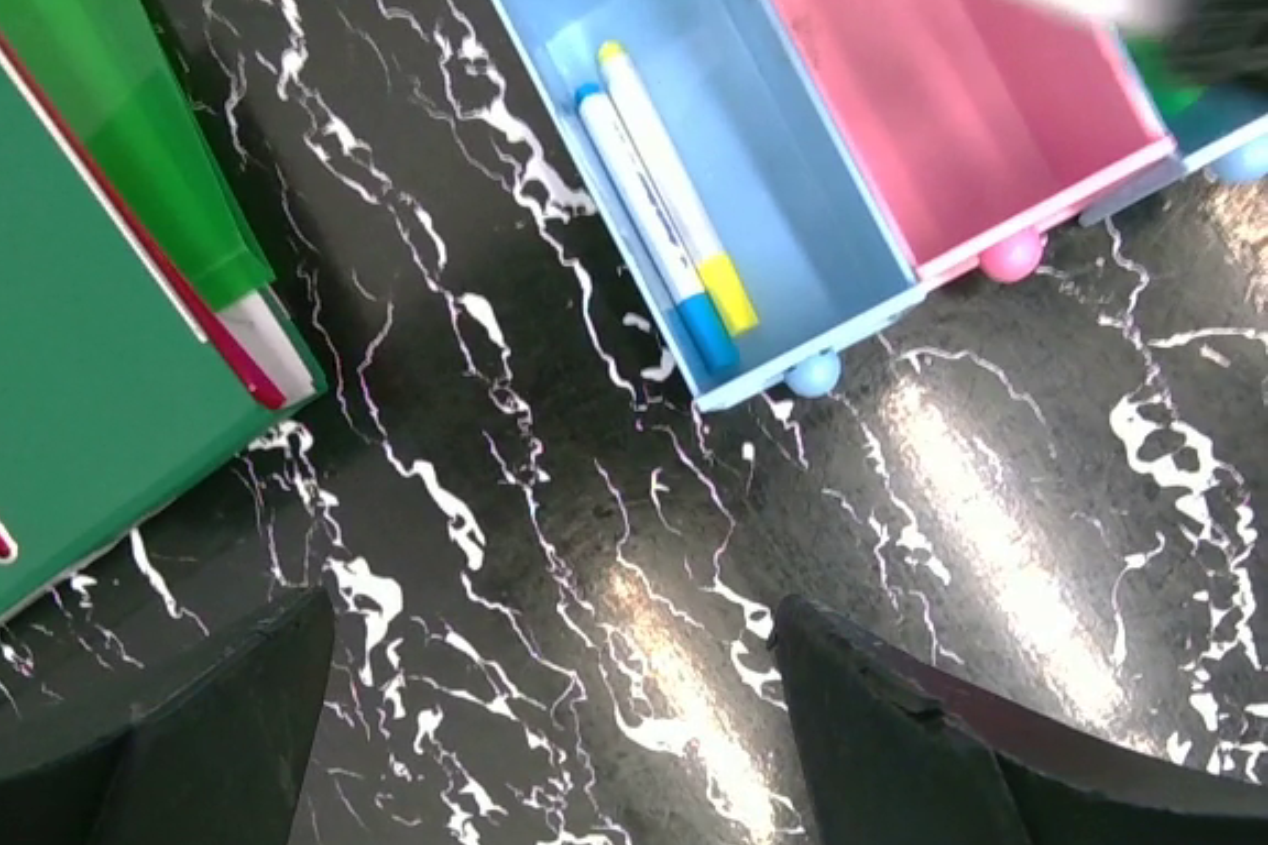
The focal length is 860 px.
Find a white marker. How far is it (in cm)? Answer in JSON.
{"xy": [630, 93], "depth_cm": 32.8}
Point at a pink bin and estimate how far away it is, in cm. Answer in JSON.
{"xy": [987, 113], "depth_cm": 31.1}
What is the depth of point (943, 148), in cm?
31.5
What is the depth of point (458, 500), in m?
0.369
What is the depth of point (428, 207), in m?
0.362
